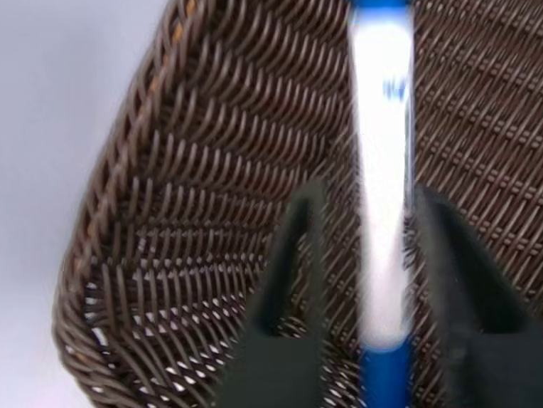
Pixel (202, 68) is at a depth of 17.4 centimetres.
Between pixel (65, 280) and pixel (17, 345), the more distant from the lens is pixel (17, 345).
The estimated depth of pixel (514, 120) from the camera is 19.1 centimetres.
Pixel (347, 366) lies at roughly 22.1 centimetres from the camera.
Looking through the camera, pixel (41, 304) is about 21.8 centimetres away.
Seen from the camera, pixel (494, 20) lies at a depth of 19.8 centimetres.
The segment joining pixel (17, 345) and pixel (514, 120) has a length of 24.5 centimetres.
